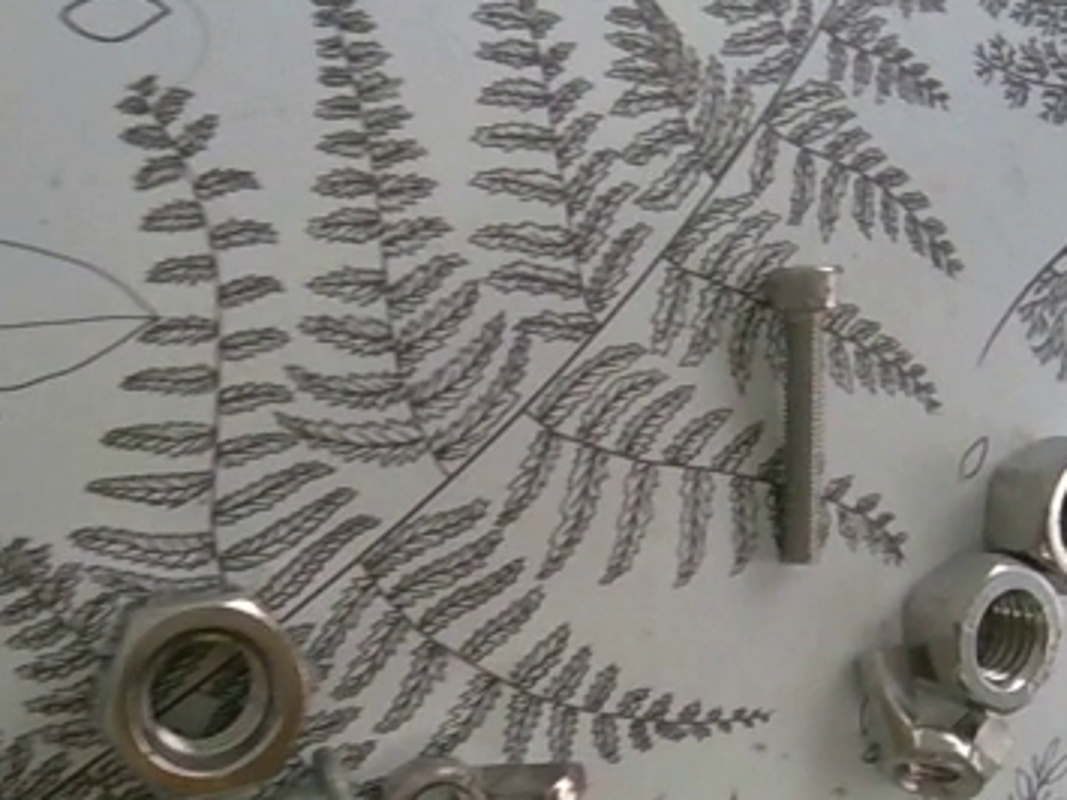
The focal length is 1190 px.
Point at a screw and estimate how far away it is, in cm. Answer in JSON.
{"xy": [797, 290], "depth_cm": 13.6}
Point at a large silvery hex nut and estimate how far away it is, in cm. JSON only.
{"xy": [1065, 500], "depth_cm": 16.1}
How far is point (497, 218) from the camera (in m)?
0.127
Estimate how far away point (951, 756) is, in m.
0.145
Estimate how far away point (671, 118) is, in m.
0.135
